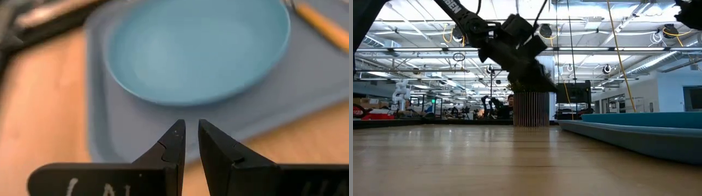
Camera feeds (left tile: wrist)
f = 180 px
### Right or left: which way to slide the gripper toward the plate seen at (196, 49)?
right

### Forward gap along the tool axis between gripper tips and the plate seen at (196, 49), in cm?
17.8

